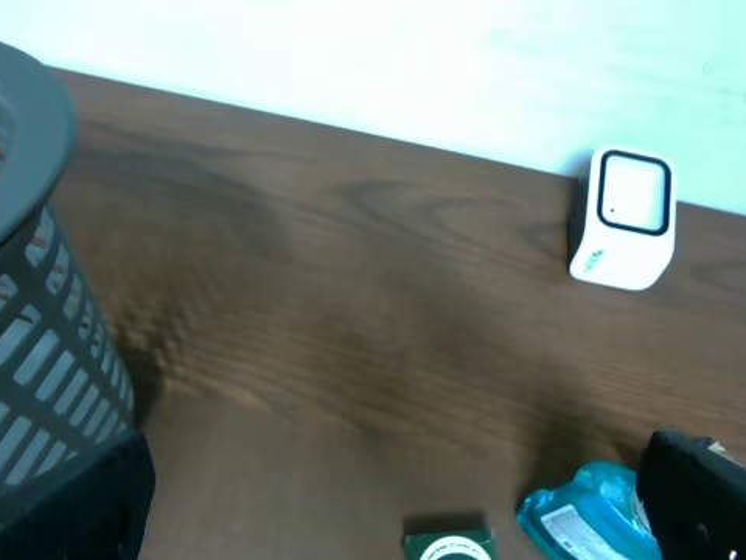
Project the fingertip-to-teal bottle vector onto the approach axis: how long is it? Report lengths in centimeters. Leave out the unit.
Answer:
14.3
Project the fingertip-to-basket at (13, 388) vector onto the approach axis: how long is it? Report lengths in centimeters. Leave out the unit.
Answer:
10.4
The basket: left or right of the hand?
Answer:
left
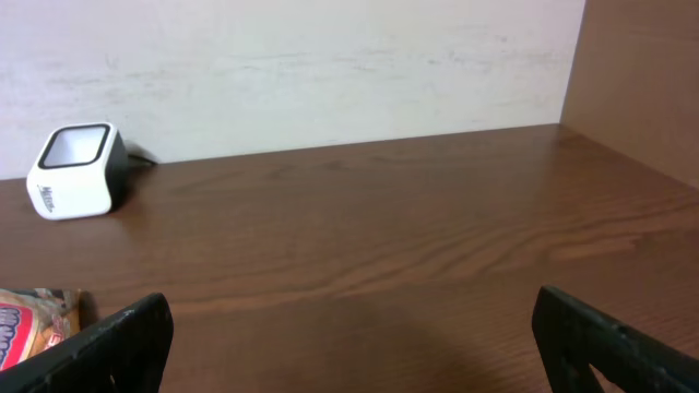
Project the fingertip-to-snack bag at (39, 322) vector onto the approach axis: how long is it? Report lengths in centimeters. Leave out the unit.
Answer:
11.5
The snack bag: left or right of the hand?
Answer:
left
